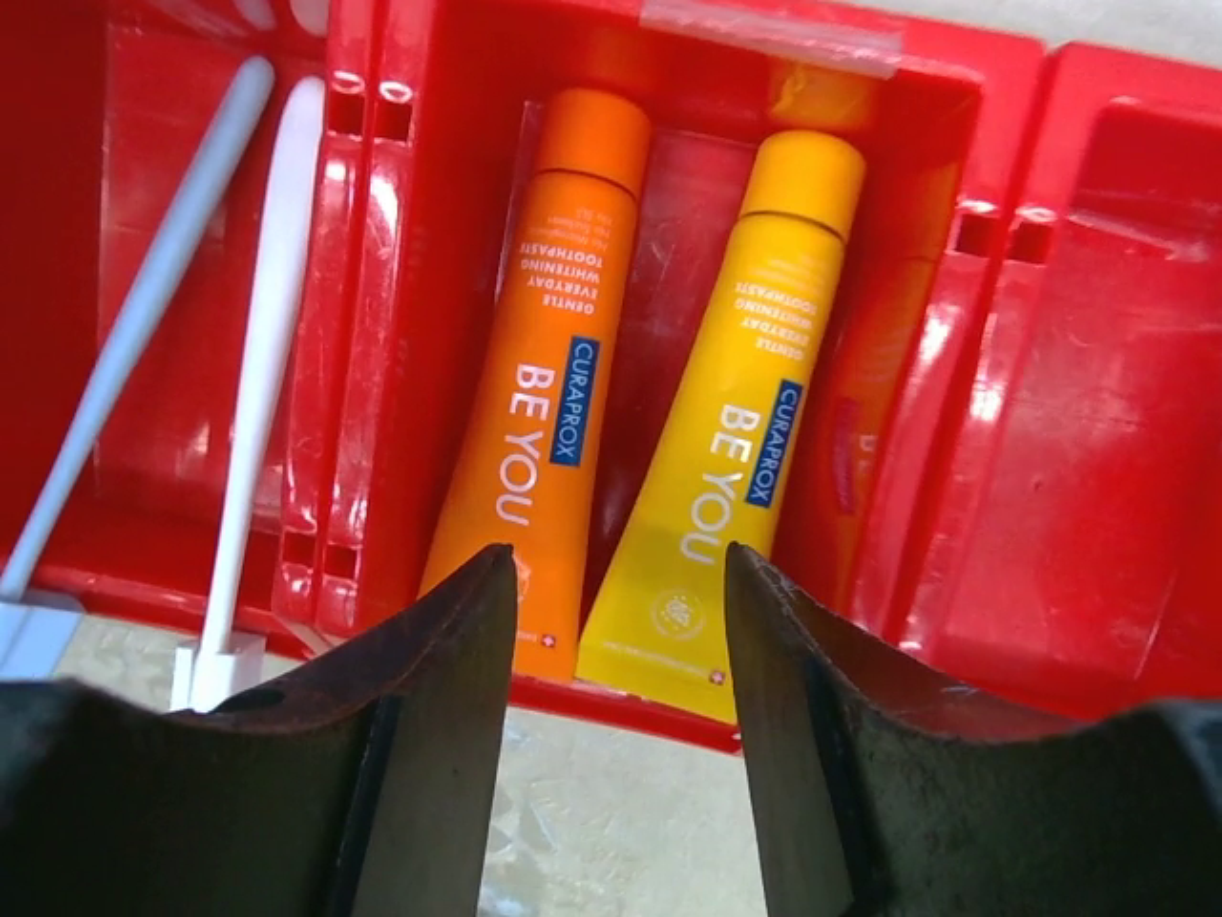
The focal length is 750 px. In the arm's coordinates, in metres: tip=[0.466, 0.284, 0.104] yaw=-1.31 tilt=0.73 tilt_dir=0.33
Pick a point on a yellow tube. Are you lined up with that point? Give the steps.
Yellow tube: pixel (715, 482)
Where the gripper would land if it went straight down: (632, 513)
Offset right in the image ≈ 0.021 m
Offset up in the image ≈ 0.009 m
Image right, in the arm's axes = (cos(yaw), sin(yaw)) = (cos(-1.31), sin(-1.31)) = (0.258, -0.966)
Image up, in the arm's axes = (-sin(yaw), cos(yaw)) = (0.966, 0.258)
Move = offset right × image right + offset up × image up = 0.021 × (0.258, -0.966) + 0.009 × (0.966, 0.258) = (0.014, -0.018) m
Target = tip + move = (0.466, 0.284) + (0.014, -0.018) = (0.480, 0.266) m
Distance to move = √(0.014² + (-0.018)²) = 0.023 m
Lined up (within 0.02 m)? 0.023 ≥ 0.02, so no
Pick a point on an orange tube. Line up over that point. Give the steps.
Orange tube: pixel (524, 476)
Where the gripper would land if it went straight down: (632, 513)
Offset right in the image ≈ -0.026 m
Offset up in the image ≈ 0.010 m
Image right, in the arm's axes = (cos(yaw), sin(yaw)) = (cos(-1.31), sin(-1.31)) = (0.258, -0.966)
Image up, in the arm's axes = (-sin(yaw), cos(yaw)) = (0.966, 0.258)
Move = offset right × image right + offset up × image up = -0.026 × (0.258, -0.966) + 0.010 × (0.966, 0.258) = (0.003, 0.028) m
Target = tip + move = (0.466, 0.284) + (0.003, 0.028) = (0.469, 0.312) m
Distance to move = √(0.003² + 0.028²) = 0.028 m
Lined up already (within 0.02 m)? 0.028 ≥ 0.02, so no
